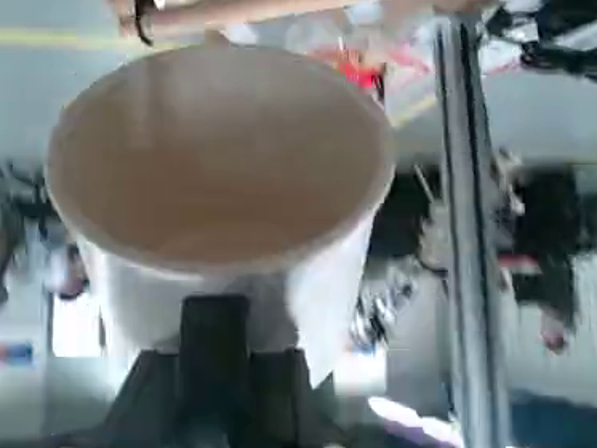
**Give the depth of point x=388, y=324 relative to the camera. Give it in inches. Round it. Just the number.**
227

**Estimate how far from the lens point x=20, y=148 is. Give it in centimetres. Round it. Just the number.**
449

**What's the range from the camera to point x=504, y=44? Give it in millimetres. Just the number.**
726

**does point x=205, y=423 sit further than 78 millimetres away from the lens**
yes

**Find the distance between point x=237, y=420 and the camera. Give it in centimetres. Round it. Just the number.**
11

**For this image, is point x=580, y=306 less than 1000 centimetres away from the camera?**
yes

